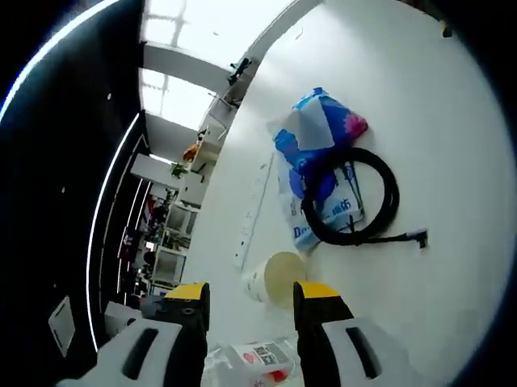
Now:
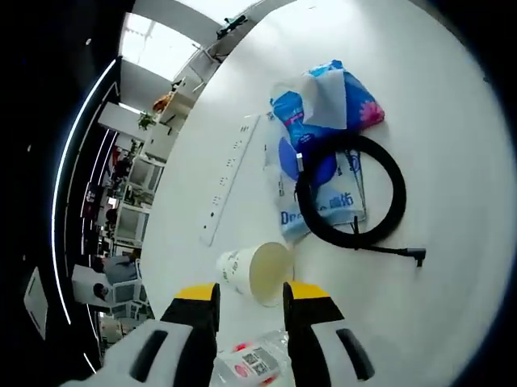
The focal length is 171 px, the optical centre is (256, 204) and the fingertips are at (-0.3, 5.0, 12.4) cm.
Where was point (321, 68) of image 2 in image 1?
[303, 100]
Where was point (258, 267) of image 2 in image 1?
[272, 271]
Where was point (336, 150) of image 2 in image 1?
[333, 166]
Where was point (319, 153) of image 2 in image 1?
[319, 172]
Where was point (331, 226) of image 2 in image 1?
[336, 230]
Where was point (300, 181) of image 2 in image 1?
[306, 198]
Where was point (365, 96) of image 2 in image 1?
[344, 111]
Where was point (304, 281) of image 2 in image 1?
[315, 282]
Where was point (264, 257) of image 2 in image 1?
[276, 265]
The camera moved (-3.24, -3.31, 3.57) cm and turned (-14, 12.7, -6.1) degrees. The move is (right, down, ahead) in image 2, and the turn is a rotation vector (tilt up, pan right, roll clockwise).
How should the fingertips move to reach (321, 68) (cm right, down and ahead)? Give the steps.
Same point in image 1: (303, 100)
Lens distortion: too large to triangulate
Estimated depth ~ 15.1 cm
Right of the camera ~ 8.0 cm
Down from the camera ~ -16.9 cm
Offset = (right, down, depth) - fingertips = (8.0, -16.9, 15.1) - (-0.3, 5.0, 12.4) = (8.3, -21.9, 2.7) cm
Between the fingers? no
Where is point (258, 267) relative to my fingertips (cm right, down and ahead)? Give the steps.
Same point in image 1: (272, 271)
Lens distortion: small
With the camera's turn undone = (272, 271) rotated by (14, -12.7, 6.1) degrees = (229, 226)
Parallax in y = 226 - 267 = -41 px
Pixels from centre = 226 - 204 = 22 px
Depth = (focal length * move down - pixels from centre * move ahead) / parallax = (171 * (-3.31) - 22 * 3.57) / (-41) = (-566.01 - 78.54) / (-41) = -644.55 / (-41) = 15.7 cm
Right of the camera ~ 0.2 cm
Down from the camera ~ 6.0 cm
Offset = (right, down, depth) - fingertips = (0.2, 6.0, 15.7) - (-0.3, 5.0, 12.4) = (0.5, 1.0, 3.3) cm
Between the fingers? no
